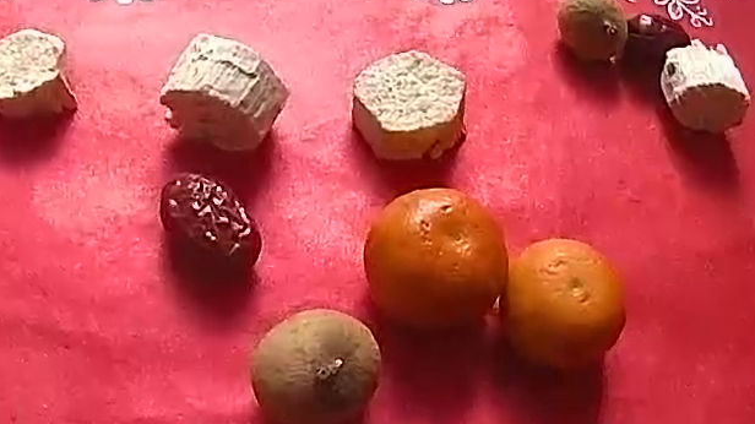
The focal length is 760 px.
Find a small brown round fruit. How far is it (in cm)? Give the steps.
Location: (316, 369)
Edge pixels: (250, 369), (379, 369)
Size in pixels = 379 - 250 = 129 px
True size ≈ 2.7 cm
Distance = focal length * true size / size in pixels = 760 * 2.7 / 129 = 15.9 cm
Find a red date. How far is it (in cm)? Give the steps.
Location: (207, 224)
Edge pixels: (178, 176), (236, 272)
Size in pixels = sqrt((236 - 178)^2 + (272 - 176)^2) = 112 px
True size ≈ 2.7 cm
Distance = focal length * true size / size in pixels = 760 * 2.7 / 112 = 18.3 cm
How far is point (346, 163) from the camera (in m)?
0.206
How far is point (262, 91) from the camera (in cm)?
18.8
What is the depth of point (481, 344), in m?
0.183
